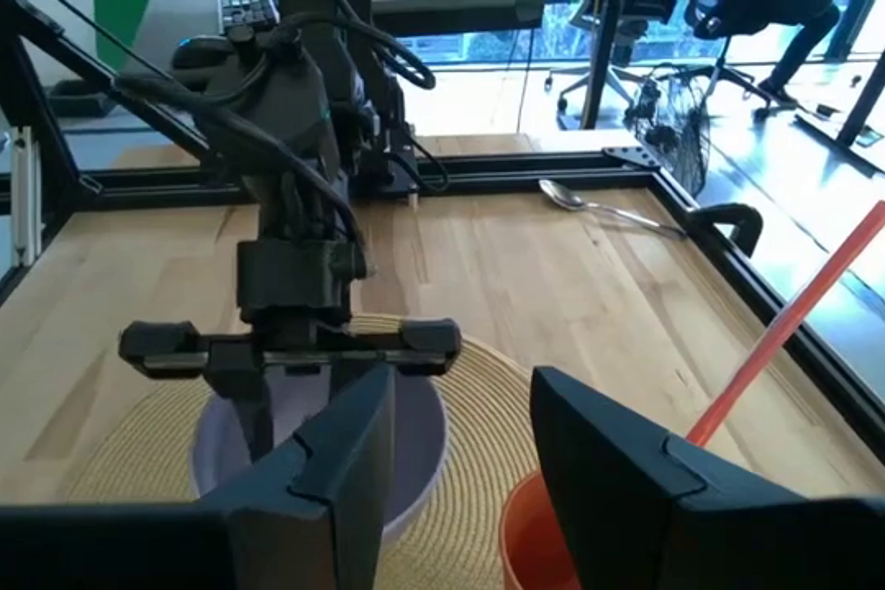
The approach-axis offset between the TCP and the red straw is 9.5cm.
